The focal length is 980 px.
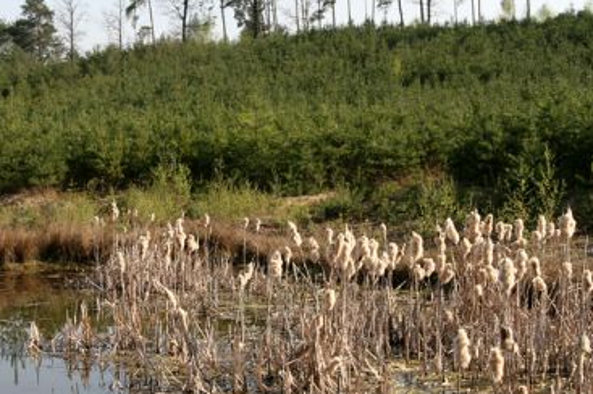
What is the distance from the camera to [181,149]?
2190cm

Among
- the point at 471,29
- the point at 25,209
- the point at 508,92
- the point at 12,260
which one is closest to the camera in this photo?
the point at 12,260

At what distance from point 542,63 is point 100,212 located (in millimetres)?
17100

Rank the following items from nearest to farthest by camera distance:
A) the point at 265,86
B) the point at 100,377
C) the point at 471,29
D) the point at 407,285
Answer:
the point at 100,377 → the point at 407,285 → the point at 265,86 → the point at 471,29

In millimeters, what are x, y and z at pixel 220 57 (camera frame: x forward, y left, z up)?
(38452, 2988, 5503)

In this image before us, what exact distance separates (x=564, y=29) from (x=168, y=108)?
15.9 metres

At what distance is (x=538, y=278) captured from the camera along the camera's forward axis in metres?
7.01

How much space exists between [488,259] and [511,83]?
2162 cm

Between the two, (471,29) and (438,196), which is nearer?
(438,196)

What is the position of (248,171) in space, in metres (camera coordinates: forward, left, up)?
(20.91, 1.04, 0.54)

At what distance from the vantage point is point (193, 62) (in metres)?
38.5

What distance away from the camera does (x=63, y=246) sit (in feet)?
52.0

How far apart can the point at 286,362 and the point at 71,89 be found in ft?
94.1

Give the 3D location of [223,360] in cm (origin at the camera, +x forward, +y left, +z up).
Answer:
(867, 64, -145)

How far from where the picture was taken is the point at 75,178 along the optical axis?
895 inches

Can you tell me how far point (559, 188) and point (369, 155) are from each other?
418cm

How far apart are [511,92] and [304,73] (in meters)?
10.3

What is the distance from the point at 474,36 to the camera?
36.6m

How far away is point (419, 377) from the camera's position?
8.23 meters

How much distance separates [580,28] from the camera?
116ft

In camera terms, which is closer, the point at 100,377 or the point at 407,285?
the point at 100,377

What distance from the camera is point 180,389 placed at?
827cm

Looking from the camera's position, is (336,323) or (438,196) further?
(438,196)
